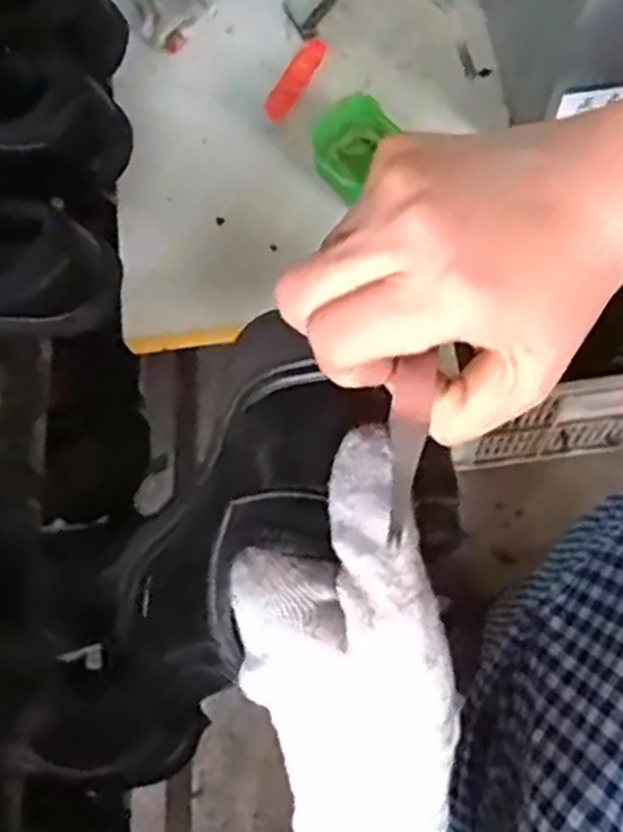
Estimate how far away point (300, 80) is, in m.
0.843
